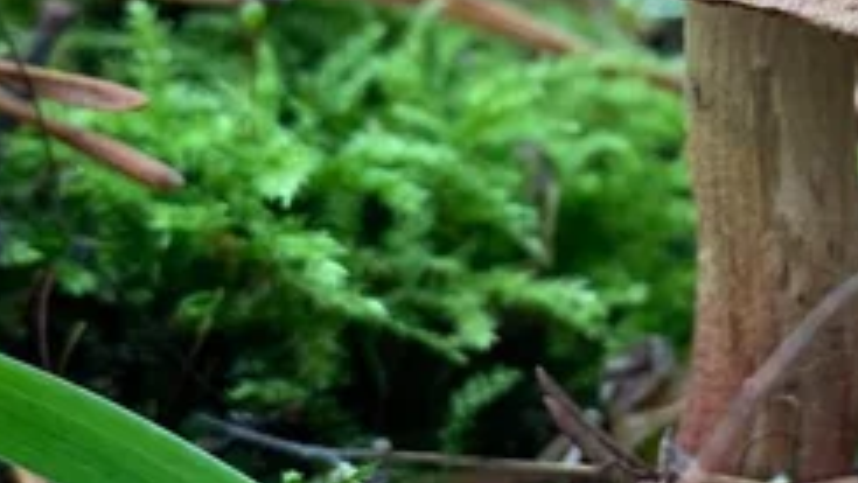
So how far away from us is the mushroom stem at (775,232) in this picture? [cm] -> 16.7 centimeters
